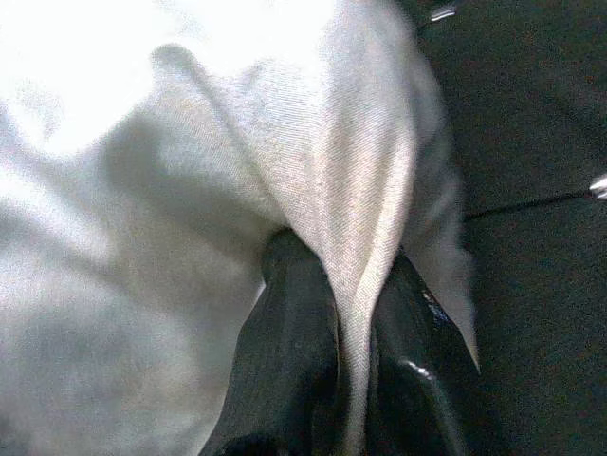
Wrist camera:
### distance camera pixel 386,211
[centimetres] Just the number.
6.9

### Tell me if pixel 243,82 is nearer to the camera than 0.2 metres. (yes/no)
yes

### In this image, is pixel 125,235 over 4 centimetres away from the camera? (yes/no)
yes

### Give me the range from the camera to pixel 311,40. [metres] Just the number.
0.080

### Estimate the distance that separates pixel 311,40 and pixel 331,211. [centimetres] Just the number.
3.7

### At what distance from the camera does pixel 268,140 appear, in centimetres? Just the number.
7.3

